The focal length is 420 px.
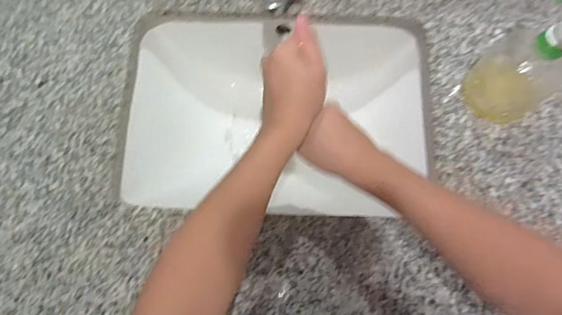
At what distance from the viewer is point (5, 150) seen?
20.09 inches

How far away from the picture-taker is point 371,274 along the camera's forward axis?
46.9 centimetres

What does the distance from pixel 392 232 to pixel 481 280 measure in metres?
0.152

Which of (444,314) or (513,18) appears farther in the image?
(513,18)

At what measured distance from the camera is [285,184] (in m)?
0.639

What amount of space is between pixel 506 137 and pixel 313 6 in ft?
0.988

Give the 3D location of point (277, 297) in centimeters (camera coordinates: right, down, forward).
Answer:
(-0.4, 15.6, 46.4)

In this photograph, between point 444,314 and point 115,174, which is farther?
point 115,174

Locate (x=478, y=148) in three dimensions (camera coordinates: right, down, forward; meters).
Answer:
(0.242, -0.011, 0.509)

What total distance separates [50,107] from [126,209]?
172mm

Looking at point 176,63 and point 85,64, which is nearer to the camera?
point 85,64

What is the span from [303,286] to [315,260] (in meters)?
0.032

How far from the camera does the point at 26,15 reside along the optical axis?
1.853 ft

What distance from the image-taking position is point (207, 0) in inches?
22.45

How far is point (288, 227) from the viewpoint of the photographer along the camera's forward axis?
48.5cm

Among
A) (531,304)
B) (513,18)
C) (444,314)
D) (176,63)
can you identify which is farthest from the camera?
(176,63)

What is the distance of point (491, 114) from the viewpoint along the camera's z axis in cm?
51.0

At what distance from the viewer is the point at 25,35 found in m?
0.557

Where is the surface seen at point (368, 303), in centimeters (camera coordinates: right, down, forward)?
(9.7, 16.2, 46.1)

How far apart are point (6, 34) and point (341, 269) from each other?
0.533m

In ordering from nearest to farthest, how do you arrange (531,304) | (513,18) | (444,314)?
(531,304), (444,314), (513,18)

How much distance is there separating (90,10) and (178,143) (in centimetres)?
22.9

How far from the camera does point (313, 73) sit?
0.384 m
